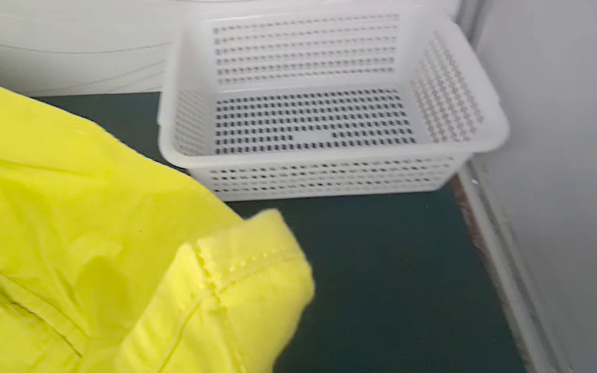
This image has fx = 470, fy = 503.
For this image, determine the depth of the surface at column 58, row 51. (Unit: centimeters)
64.8

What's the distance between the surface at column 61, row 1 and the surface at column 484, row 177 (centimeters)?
60.0

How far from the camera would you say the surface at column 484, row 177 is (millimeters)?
642

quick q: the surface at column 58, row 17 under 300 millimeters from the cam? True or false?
False

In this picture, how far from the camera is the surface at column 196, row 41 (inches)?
24.8

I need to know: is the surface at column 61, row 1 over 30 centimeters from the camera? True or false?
True

